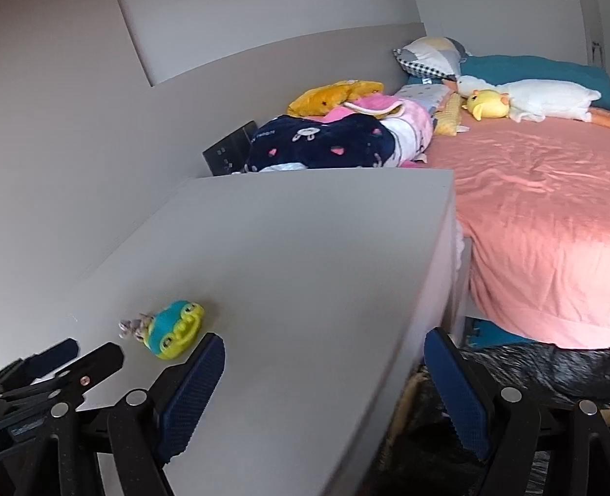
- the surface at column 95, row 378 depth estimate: 131mm
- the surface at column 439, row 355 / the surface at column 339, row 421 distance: 83mm
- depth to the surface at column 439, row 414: 250mm
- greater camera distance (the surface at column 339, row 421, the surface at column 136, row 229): the surface at column 136, row 229
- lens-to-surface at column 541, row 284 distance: 575mm
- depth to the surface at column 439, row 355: 97mm
